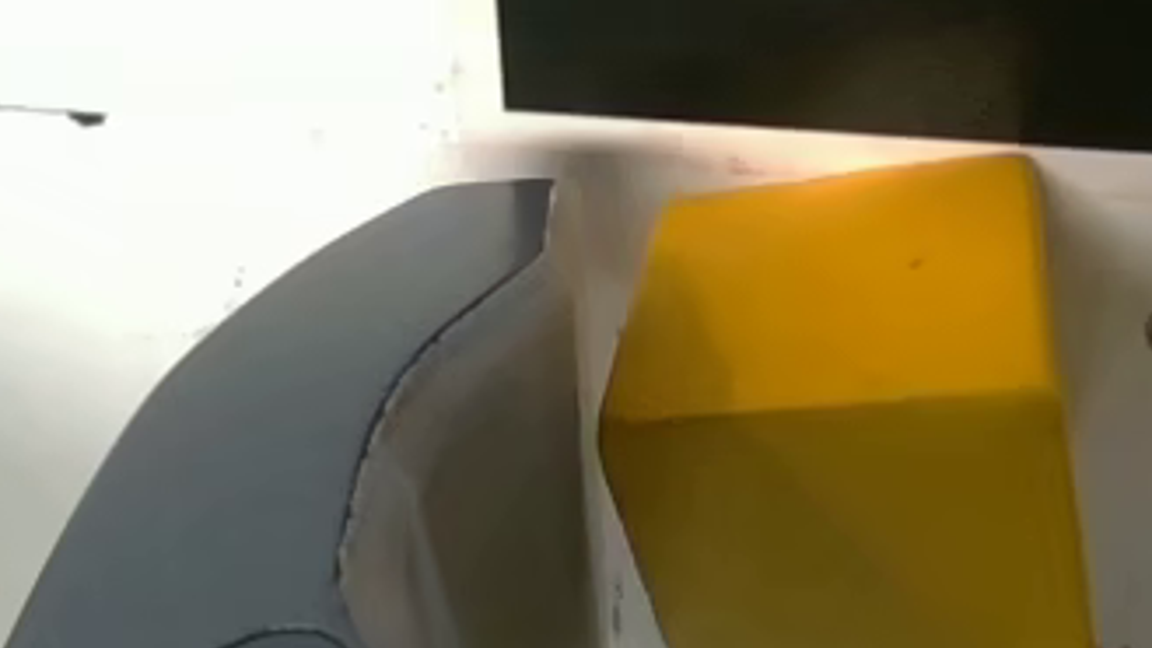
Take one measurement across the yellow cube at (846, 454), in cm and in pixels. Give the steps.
Actual span ~ 3.8 cm
Opposite edges: (612, 483), (1067, 428)
Apparent span = sqrt((1067 - 612)**2 + (483 - 428)**2) = 458 px
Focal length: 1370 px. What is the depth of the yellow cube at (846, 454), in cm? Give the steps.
Distance = focal length * actual span / apparent span = 1370 * 3.8 / 458 = 11.4 cm
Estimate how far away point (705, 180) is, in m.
0.150
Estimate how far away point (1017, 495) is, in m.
0.112
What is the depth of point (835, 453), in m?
0.114
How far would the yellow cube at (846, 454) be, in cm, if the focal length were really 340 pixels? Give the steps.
Distance = focal length * actual span / apparent span = 340 * 3.8 / 458 = 2.8 cm
